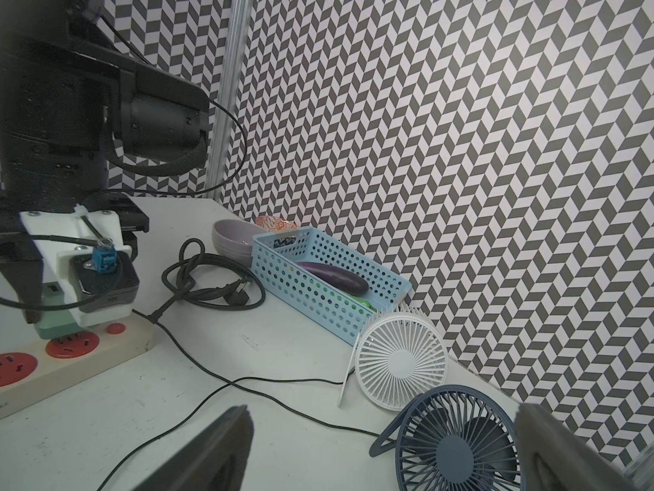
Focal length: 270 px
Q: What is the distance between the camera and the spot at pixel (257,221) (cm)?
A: It's 79.9 cm away.
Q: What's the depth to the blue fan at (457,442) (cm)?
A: 24.3 cm.
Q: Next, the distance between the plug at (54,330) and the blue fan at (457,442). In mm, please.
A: Close to 403 mm.
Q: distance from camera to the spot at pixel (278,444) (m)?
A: Roughly 0.309 m.
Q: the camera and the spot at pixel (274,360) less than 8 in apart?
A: No
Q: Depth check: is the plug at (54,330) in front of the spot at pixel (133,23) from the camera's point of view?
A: Yes
